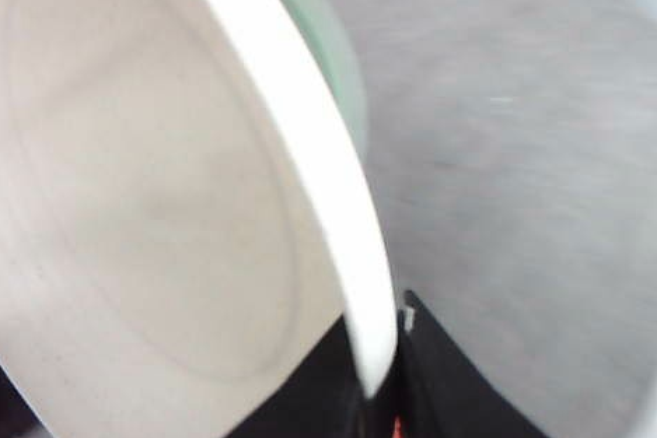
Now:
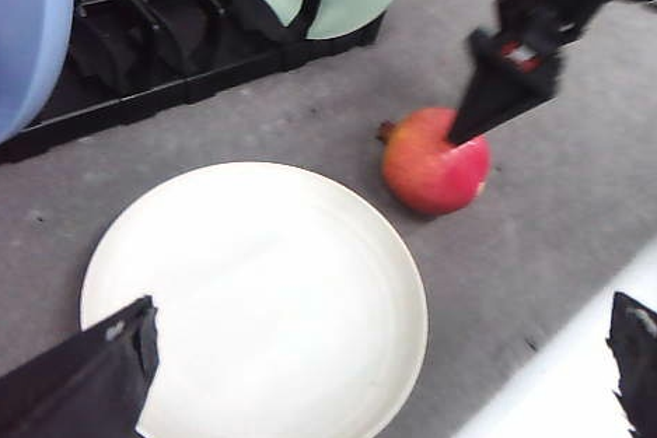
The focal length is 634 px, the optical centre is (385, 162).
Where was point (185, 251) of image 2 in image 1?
out of view
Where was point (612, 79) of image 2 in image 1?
[580, 187]
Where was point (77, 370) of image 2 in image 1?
on the gripper
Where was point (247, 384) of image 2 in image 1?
out of view
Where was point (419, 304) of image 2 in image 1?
out of view
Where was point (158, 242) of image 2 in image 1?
out of view
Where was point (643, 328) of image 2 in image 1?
on the gripper
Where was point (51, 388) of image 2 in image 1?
on the gripper
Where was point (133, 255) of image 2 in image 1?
out of view
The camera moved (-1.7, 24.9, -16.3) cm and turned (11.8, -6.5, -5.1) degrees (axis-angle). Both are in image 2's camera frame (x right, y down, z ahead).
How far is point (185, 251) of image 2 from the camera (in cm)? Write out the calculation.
Same point in image 1: out of view, so can't triangulate
Depth ≈ 41.0 cm
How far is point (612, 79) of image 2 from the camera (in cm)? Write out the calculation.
Same point in image 1: (580, 187)
Lens distortion: small
Without the rotation = (580, 187) rotated by (-11.8, 6.5, 5.1) degrees = (661, 347)
Parallax in y = 347 - 79 = 268 px
Pixels from centre = 347 - 162 = 185 px
Depth = (focal length × move down - pixels from centre × move ahead) / parallax = (634 × 24.9 - 185 × (-16.3)) / 268 = (15786.6 - (-3015.5)) / 268 = 18802.1 / 268 = 70.2 cm
